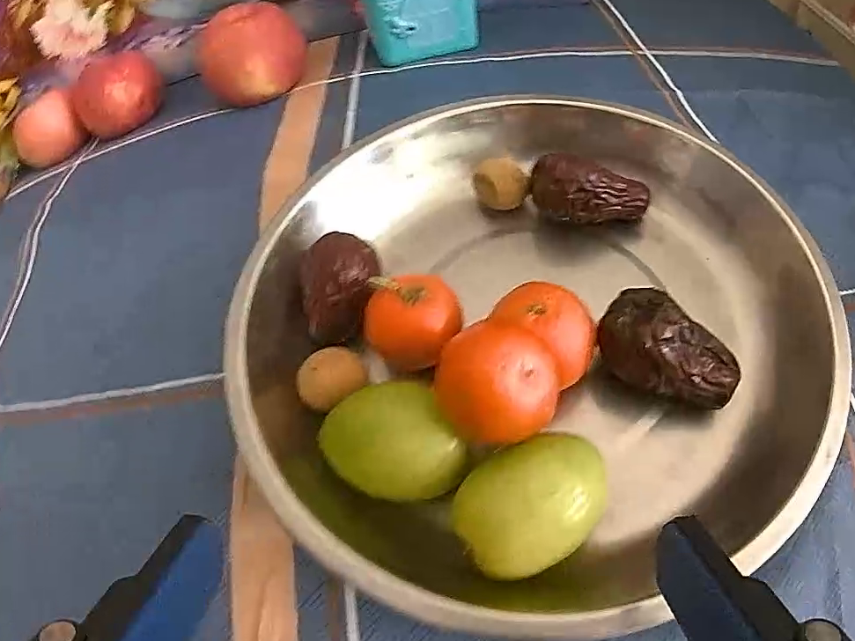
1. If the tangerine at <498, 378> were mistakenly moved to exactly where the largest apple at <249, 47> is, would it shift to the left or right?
left
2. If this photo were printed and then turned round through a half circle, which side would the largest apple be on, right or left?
right
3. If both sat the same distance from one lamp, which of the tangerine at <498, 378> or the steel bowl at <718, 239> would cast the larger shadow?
the steel bowl
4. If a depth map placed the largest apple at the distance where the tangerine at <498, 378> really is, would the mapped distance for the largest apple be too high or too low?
too low
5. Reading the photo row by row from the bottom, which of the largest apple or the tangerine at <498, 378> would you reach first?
the tangerine
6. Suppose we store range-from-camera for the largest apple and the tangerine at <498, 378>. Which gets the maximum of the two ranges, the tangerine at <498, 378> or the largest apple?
the largest apple
